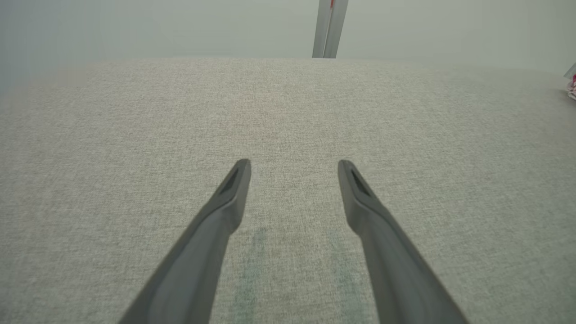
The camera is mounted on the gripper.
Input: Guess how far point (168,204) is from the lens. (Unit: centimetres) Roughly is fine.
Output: About 15 cm
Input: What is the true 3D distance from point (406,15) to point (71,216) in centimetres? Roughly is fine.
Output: About 79 cm
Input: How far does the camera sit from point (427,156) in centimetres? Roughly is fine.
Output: About 19 cm
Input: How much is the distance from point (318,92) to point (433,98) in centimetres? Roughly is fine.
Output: About 14 cm
